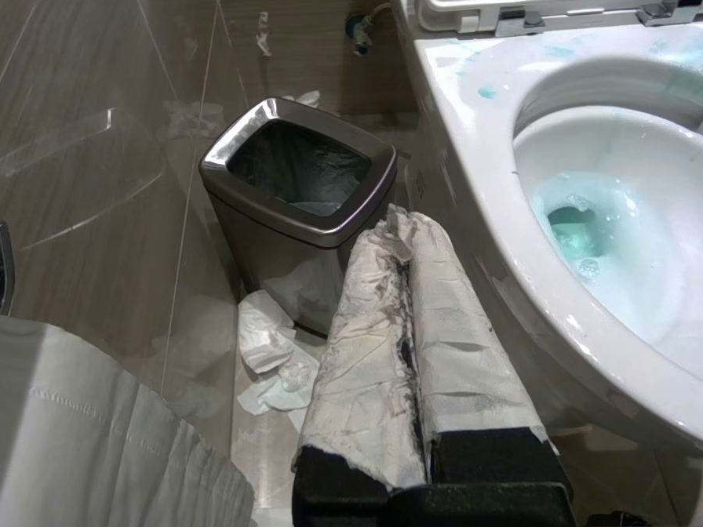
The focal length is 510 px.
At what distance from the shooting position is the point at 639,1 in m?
0.569

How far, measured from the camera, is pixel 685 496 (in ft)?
2.365

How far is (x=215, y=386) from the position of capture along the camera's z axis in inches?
28.50

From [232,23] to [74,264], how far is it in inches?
28.45

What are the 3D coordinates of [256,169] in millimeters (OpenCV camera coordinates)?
(-138, -137, 741)

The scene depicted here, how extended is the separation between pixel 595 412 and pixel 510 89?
329 millimetres

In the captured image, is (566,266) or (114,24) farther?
(114,24)

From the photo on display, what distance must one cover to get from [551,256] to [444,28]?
0.301 m

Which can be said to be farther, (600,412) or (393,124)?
(393,124)

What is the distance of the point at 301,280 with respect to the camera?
0.718m

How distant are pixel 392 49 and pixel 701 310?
0.737 meters

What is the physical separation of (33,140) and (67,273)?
0.096 m

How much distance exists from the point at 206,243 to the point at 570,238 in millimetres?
499

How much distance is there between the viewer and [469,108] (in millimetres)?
526

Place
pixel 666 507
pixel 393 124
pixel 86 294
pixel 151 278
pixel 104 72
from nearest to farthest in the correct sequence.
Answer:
pixel 86 294 → pixel 104 72 → pixel 151 278 → pixel 666 507 → pixel 393 124

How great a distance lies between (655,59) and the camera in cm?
56.3

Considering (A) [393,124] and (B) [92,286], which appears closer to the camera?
(B) [92,286]

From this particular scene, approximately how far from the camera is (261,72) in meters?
1.042

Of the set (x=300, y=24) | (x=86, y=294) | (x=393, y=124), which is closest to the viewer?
(x=86, y=294)

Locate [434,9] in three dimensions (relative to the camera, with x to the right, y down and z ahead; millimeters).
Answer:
(88, -273, 549)

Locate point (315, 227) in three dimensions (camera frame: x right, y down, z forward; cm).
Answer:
(-4.3, -4.3, 60.5)

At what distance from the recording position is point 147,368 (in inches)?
19.87

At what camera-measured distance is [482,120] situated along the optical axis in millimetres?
517
